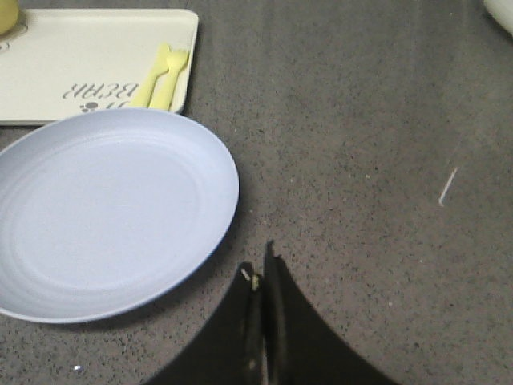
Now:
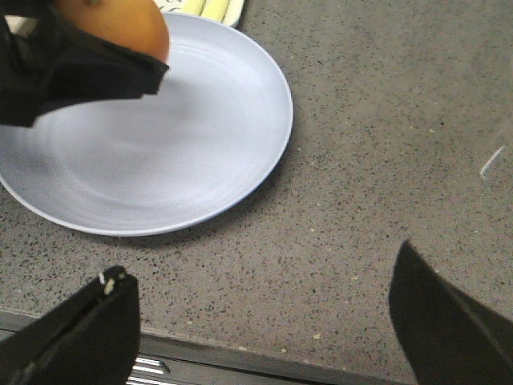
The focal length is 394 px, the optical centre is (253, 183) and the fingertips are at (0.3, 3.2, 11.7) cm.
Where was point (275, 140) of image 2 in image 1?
[226, 207]
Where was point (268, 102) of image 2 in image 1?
[216, 173]
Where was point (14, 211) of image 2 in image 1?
out of view
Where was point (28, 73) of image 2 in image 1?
out of view
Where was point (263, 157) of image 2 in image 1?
[216, 224]
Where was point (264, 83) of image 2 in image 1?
[211, 156]
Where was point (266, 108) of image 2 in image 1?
[215, 179]
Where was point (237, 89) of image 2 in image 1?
[188, 166]
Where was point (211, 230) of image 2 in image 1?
[175, 301]
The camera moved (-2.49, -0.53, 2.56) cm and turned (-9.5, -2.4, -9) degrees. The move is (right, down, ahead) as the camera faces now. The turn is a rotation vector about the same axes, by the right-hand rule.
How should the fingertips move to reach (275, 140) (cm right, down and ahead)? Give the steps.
Match in image 1: (226, 207)
Lens distortion: small
With the camera's turn undone = (226, 207) rotated by (9.5, 2.4, 9) degrees = (244, 139)
Shift in x = 244 - 275 = -31 px
Pixels from centre = 244 - 253 = -9 px
Depth = (focal length * move right - pixels from centre * move ahead) / shift = (394 * (-2.49) - (-9) * 2.56) / (-31) = (-981.06 - (-23.04)) / (-31) = -958.02 / (-31) = 30.9 cm
Right of the camera = (x - centre x) * depth / focal length = (275 - 253) * 30.9 / 394 = 1.7 cm
Down from the camera = (y - centre y) * depth / focal length = (140 - 183) * 30.9 / 394 = -3.4 cm
Offset = (right, down, depth) - fingertips = (1.7, -3.4, 30.9) - (0.3, 3.2, 11.7) = (1.4, -6.6, 19.2) cm
Is that point where the fingertips would close? no
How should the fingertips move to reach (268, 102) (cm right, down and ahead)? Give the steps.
Match in image 1: (216, 173)
Lens distortion: small
With the camera's turn undone = (216, 173) rotated by (9.5, 2.4, 9) degrees = (239, 103)
Shift in x = 239 - 268 = -29 px
Pixels from centre = 239 - 253 = -14 px
Depth = (focal length * move right - pixels from centre * move ahead) / shift = (394 * (-2.49) - (-14) * 2.56) / (-29) = (-981.06 - (-35.84)) / (-29) = -945.22 / (-29) = 32.6 cm
Right of the camera = (x - centre x) * depth / focal length = (268 - 253) * 32.6 / 394 = 1.2 cm
Down from the camera = (y - centre y) * depth / focal length = (102 - 183) * 32.6 / 394 = -6.7 cm
Offset = (right, down, depth) - fingertips = (1.2, -6.7, 32.6) - (0.3, 3.2, 11.7) = (0.9, -9.9, 20.9) cm
Is that point where the fingertips would close? no
